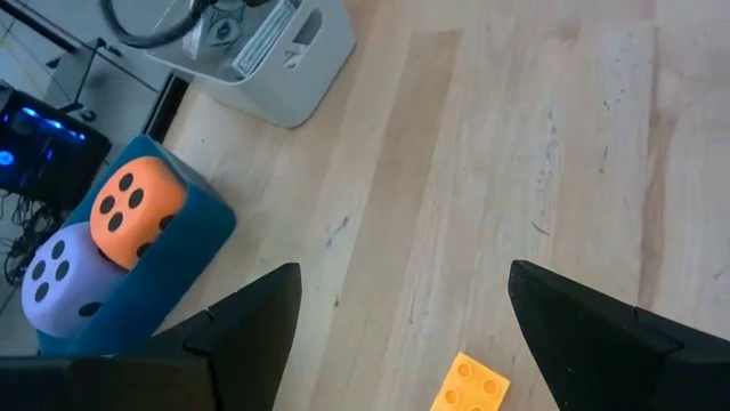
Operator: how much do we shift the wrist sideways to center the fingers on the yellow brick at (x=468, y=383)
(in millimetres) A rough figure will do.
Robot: right 47 millimeters
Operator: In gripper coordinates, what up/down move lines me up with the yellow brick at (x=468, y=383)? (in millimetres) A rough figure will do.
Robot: down 109 millimeters
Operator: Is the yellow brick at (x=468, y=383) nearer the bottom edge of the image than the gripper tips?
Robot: yes
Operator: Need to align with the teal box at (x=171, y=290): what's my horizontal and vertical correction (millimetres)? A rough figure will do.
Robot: left 189 millimeters, down 128 millimeters
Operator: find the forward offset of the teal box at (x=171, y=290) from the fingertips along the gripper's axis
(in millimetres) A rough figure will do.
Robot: 192 millimeters
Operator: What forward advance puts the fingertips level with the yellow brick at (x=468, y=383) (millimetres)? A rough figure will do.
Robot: 67 millimeters
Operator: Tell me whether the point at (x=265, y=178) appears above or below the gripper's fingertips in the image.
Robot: above
